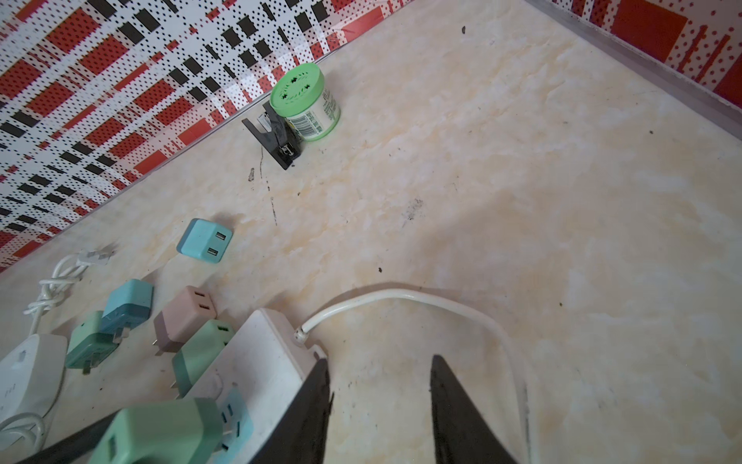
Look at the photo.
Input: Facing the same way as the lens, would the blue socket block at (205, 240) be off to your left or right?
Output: left
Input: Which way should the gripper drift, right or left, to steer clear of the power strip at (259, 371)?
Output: right
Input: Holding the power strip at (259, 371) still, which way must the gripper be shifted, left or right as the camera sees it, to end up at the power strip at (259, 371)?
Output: left
